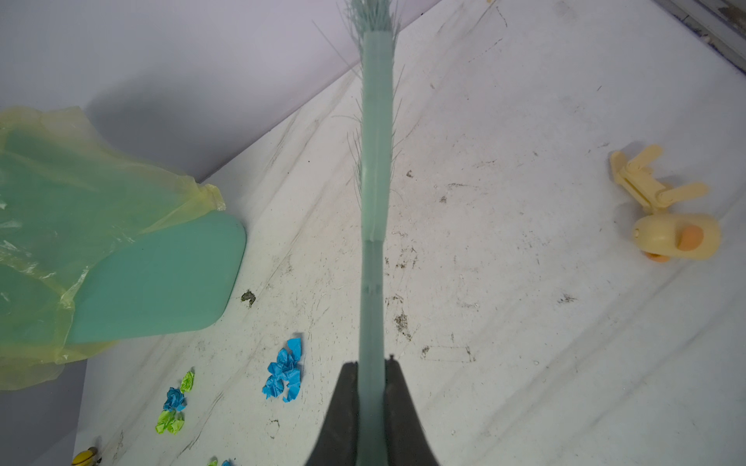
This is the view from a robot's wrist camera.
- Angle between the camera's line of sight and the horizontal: 60°
